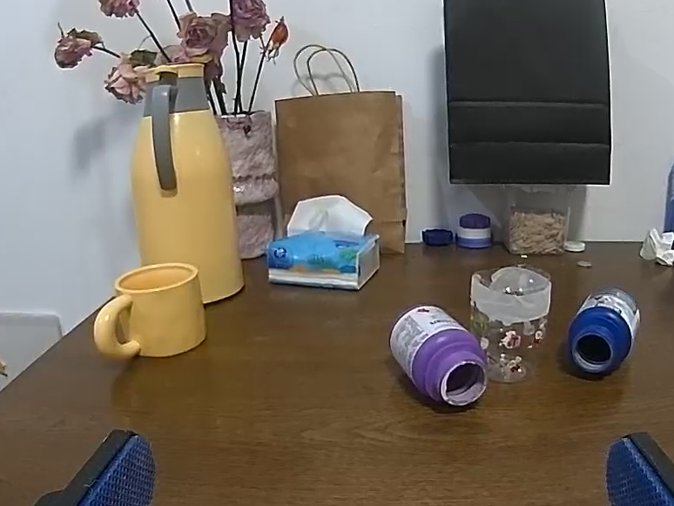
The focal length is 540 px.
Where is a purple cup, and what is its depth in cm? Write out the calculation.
Position in the image: (437, 354)
Endpoints: (411, 386), (467, 330)
Size in pixels = sqrt((467 - 411)^2 + (386 - 330)^2) = 79 px
Actual size ≈ 6.4 cm
Depth = focal length * actual size / size in pixels = 540 * 6.4 / 79 = 43.7 cm
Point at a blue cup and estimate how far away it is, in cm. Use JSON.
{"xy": [598, 331], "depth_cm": 44.7}
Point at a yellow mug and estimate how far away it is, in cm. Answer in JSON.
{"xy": [157, 311], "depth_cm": 51.2}
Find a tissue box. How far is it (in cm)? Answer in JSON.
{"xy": [324, 254], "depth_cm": 70.6}
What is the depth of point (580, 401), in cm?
43.1
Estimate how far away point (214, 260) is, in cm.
66.4
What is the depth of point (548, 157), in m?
0.764
